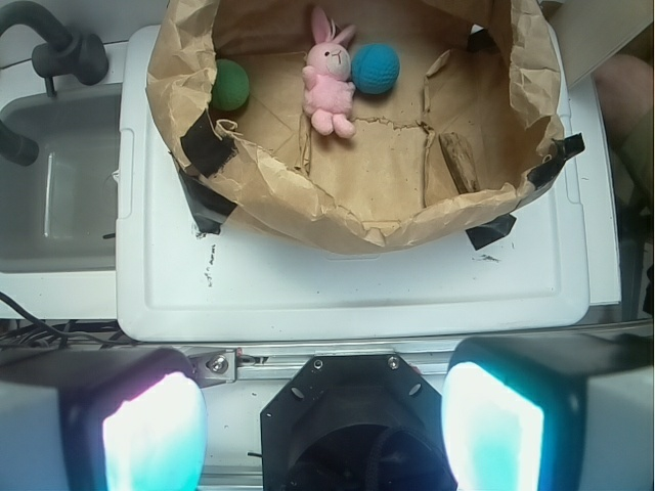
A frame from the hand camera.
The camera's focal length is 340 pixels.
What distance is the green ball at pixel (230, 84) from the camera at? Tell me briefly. Roughly 27.8 cm from the viewpoint.
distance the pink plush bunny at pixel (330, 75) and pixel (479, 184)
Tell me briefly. Roughly 15.8 cm in a straight line.
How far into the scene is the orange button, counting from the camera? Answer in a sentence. I can't answer that: there isn't an orange button in the photo.
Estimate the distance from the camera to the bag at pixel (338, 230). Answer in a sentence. Its depth is about 18.1 cm.
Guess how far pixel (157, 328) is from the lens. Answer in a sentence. It's 29.1 cm away.
